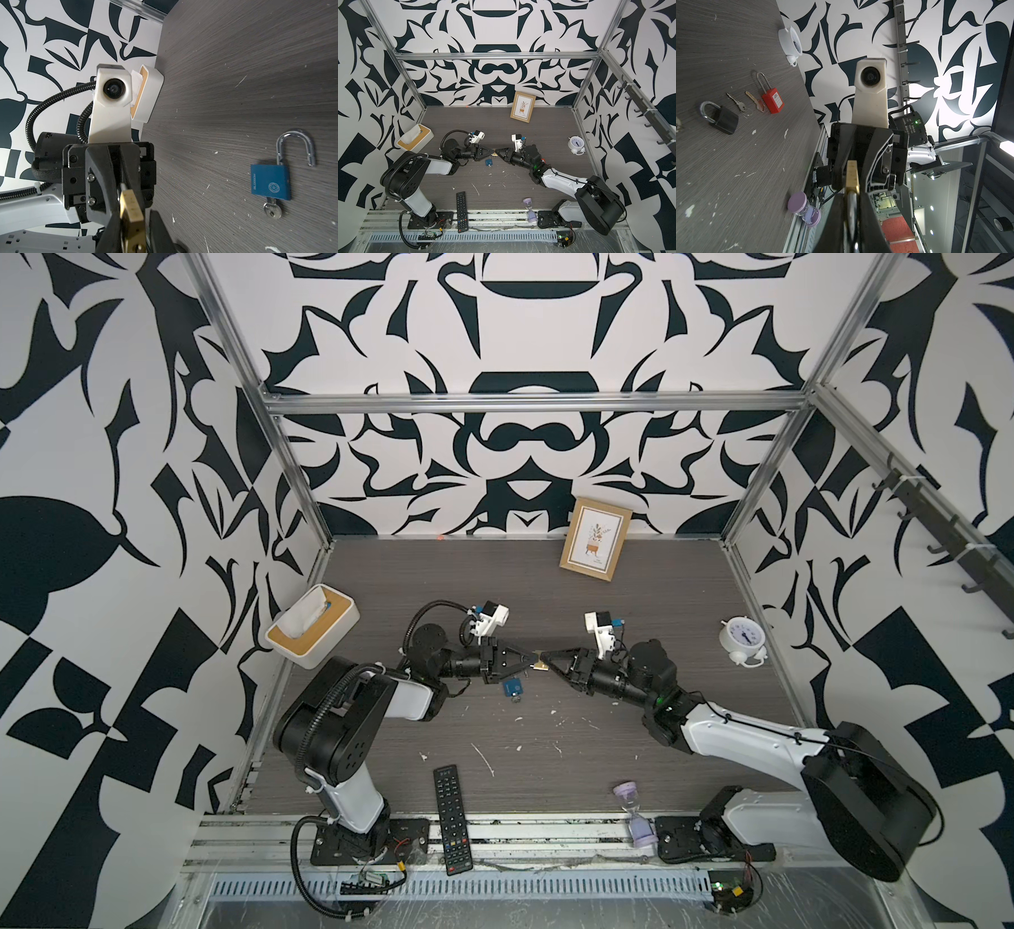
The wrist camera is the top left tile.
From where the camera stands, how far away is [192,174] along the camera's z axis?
13.99 inches

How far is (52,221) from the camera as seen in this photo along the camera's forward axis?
0.795 feet

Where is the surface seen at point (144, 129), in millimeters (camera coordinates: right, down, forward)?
(-97, 12, 642)

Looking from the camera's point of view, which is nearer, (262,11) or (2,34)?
(262,11)

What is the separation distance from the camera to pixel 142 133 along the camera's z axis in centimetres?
66.2

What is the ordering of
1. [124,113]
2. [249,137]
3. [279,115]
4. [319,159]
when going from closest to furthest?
[124,113] → [319,159] → [279,115] → [249,137]

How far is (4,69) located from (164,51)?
1.888 feet

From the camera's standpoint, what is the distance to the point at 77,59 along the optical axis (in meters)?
0.601

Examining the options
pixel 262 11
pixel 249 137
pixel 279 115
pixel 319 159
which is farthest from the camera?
pixel 262 11

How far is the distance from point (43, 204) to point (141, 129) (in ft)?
1.721

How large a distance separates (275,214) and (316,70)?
0.507 feet

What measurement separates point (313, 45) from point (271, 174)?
14.4 cm

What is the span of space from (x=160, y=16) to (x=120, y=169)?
753 millimetres

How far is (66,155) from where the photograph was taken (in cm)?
15.5

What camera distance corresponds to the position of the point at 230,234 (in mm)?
261

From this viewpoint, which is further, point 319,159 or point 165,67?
point 165,67

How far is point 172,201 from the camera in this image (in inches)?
15.54

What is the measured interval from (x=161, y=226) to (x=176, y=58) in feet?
1.670

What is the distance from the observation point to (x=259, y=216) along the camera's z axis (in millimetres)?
234

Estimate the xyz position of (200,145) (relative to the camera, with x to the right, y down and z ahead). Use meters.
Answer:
(0.058, 0.036, 0.353)

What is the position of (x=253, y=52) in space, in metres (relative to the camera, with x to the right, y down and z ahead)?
(0.127, -0.108, 0.291)

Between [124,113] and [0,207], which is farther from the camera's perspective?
[0,207]

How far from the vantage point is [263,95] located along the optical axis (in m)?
0.262
